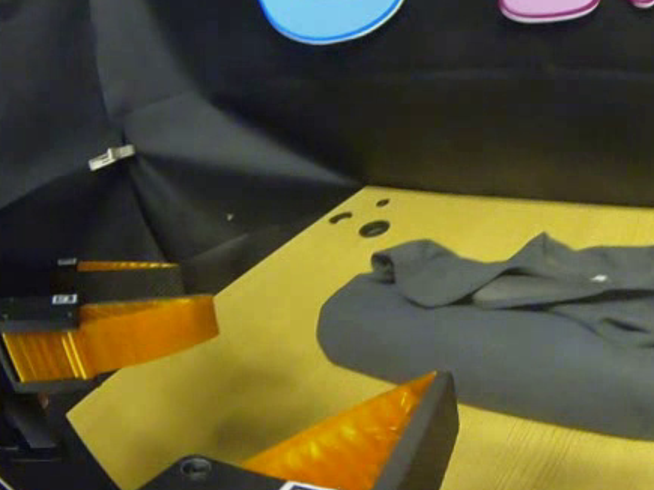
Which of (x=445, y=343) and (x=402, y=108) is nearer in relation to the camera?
(x=445, y=343)

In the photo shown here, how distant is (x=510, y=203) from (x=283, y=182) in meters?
0.485

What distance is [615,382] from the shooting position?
1.143 feet

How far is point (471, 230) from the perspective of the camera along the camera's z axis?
70.2 cm

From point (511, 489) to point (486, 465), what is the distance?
35 mm

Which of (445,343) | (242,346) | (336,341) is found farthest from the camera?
(242,346)

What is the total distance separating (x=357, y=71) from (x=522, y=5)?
11.78 inches

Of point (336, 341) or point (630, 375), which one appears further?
point (336, 341)

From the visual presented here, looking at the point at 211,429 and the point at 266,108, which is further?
the point at 266,108

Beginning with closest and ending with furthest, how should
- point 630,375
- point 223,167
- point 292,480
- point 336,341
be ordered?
point 292,480
point 630,375
point 336,341
point 223,167

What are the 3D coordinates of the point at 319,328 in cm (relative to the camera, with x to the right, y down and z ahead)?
(-1.5, 11.5, 60.2)

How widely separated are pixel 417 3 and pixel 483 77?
0.460 feet

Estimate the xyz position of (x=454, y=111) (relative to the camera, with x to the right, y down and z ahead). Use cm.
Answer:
(17.4, -21.2, 63.9)

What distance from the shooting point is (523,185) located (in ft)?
2.222

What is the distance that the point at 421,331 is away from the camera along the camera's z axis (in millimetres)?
521

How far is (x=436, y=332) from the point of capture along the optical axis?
20.07 inches

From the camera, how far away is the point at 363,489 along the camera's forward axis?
0.101m

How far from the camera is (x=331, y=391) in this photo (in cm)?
51.6

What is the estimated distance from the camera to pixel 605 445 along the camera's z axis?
1.042 ft

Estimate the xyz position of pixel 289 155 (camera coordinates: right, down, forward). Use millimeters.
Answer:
(-84, -200, 990)

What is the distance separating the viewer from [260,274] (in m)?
0.817

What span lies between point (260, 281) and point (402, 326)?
0.320 metres

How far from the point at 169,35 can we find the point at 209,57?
138 mm
